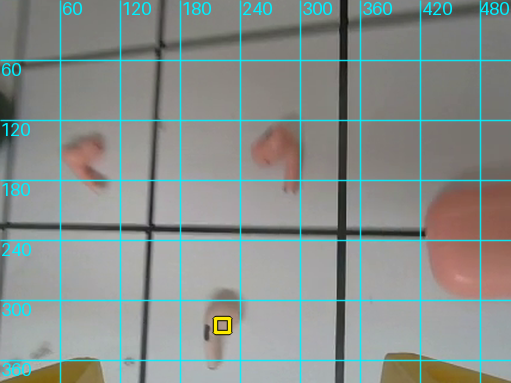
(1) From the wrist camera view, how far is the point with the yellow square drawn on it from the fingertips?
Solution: 14.0 cm
